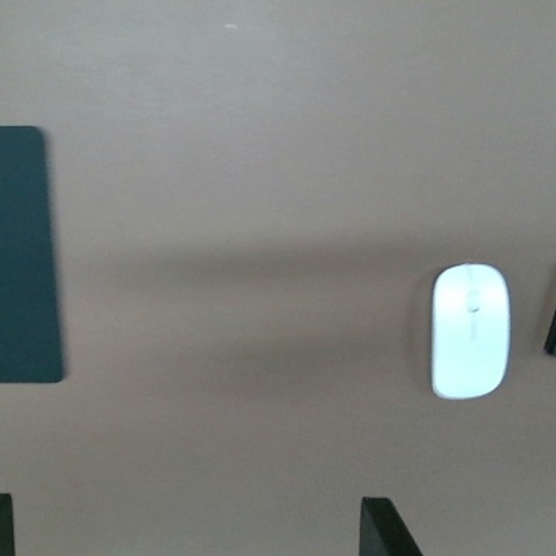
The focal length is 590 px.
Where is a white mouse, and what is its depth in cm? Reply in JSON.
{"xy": [471, 303], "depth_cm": 45.9}
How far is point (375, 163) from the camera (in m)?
0.45
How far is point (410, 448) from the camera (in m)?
0.51
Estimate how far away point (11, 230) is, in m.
0.46
